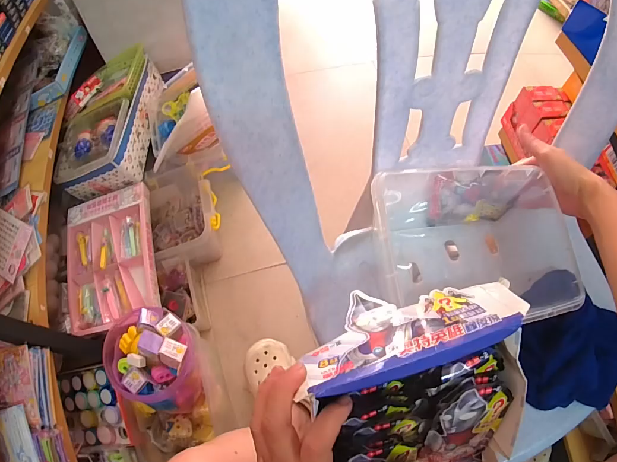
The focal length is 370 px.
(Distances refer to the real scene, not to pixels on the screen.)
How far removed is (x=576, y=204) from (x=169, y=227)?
827 mm

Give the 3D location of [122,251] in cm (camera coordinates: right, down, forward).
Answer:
(-39.7, 4.1, 70.2)

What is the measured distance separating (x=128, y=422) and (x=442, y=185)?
27.30 inches

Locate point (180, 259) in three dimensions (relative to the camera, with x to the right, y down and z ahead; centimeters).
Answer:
(-28.2, 6.2, 76.5)

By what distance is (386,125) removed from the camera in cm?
34.3

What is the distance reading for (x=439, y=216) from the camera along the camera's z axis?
0.428 m

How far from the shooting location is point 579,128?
1.098 ft

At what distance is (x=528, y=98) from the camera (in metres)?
0.514

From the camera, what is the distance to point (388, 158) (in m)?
0.385

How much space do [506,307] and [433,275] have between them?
0.610ft

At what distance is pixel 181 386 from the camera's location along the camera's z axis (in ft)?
1.797

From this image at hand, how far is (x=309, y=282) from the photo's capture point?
0.370m

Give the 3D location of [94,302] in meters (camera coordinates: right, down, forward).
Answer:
(-0.458, 0.143, 0.662)

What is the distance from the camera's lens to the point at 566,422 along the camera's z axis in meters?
0.307

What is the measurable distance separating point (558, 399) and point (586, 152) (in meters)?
0.306

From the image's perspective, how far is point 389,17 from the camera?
0.798 ft
